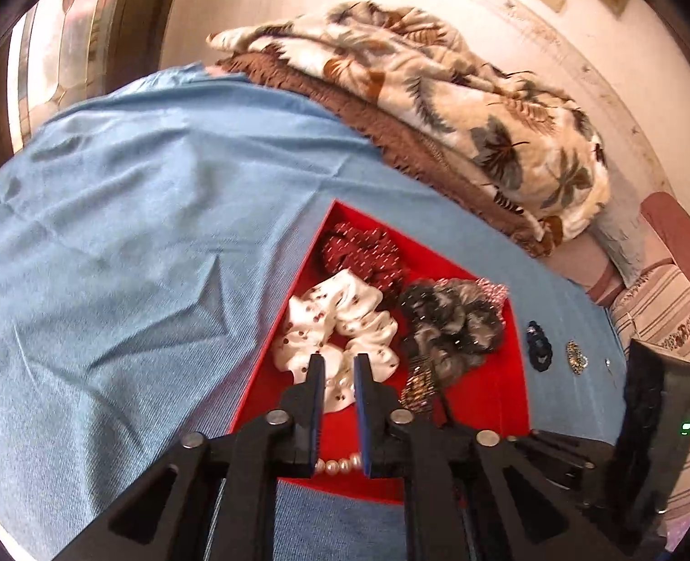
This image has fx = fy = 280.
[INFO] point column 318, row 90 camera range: 466 millimeters.
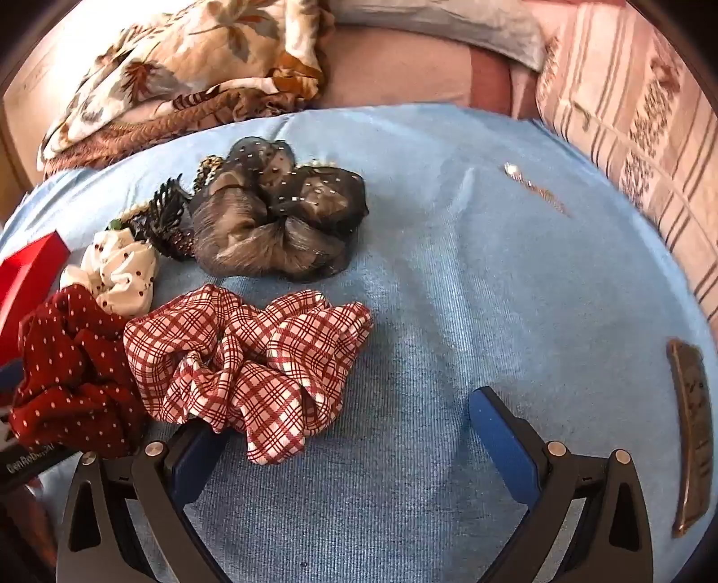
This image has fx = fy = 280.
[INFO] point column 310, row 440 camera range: 101 millimeters.
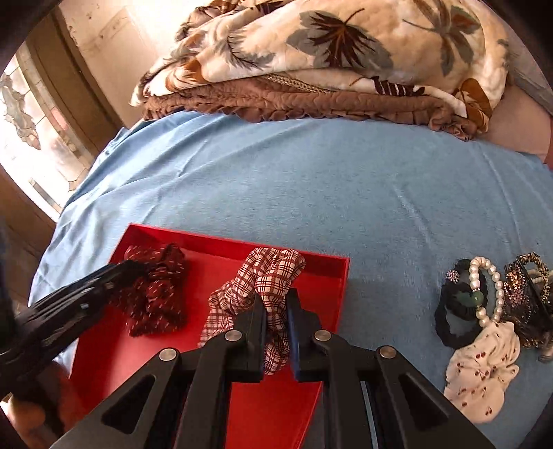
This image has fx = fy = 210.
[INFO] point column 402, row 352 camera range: 120 millimeters.
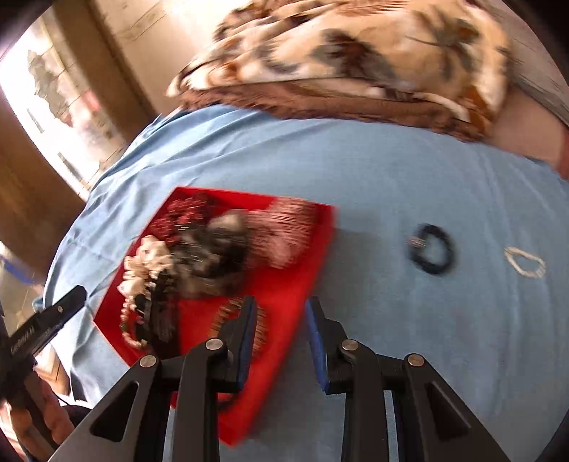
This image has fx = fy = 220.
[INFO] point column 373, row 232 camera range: 222 millimeters.
